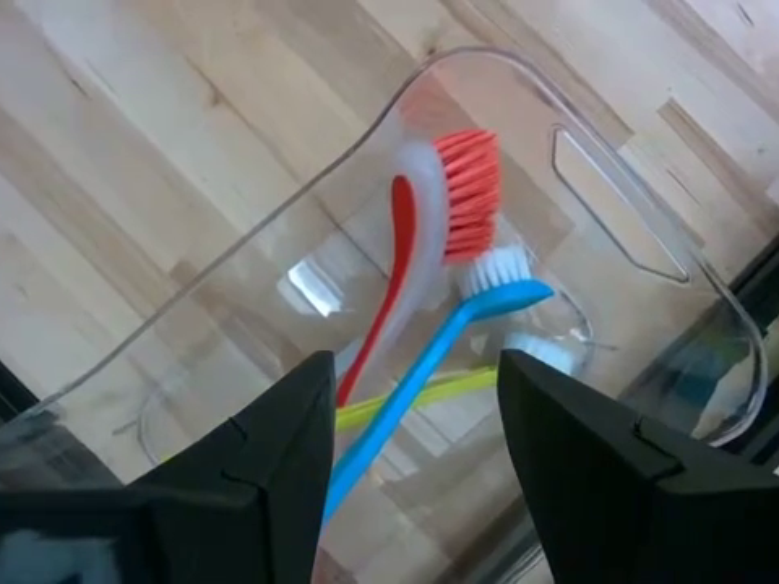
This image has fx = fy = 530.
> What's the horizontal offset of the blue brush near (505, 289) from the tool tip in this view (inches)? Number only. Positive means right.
2.0
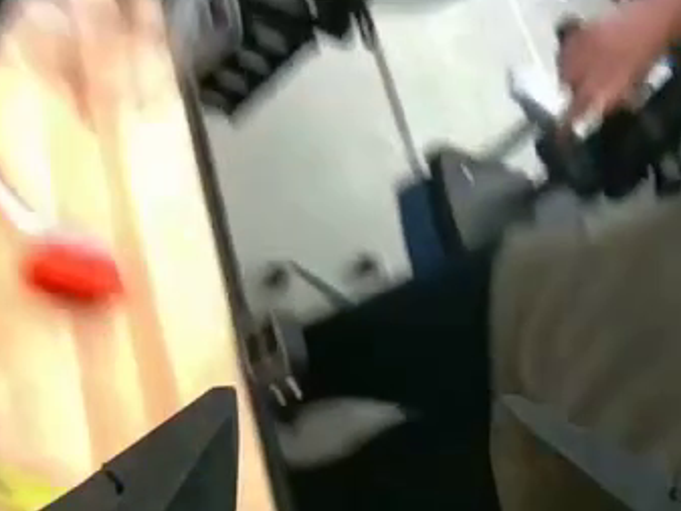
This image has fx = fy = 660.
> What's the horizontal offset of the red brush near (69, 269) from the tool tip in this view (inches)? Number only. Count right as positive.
-7.2
